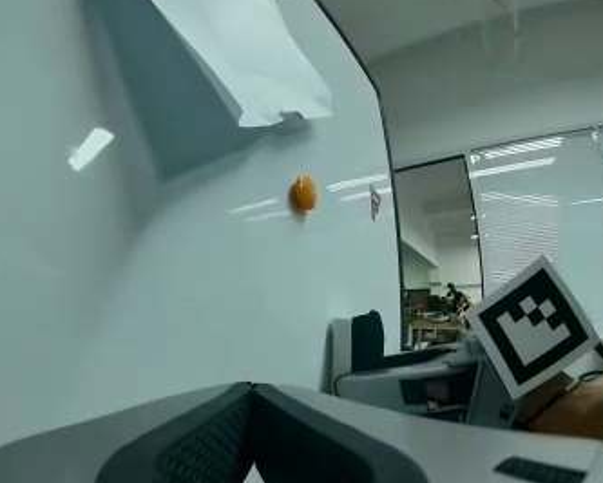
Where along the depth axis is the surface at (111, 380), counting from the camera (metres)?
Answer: 0.085 metres
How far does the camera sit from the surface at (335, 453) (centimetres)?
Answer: 6.4 centimetres
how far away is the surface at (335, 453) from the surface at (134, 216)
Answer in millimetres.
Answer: 115 millimetres
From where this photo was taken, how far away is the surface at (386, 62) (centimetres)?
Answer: 261.0 centimetres
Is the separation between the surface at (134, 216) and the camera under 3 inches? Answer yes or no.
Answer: no
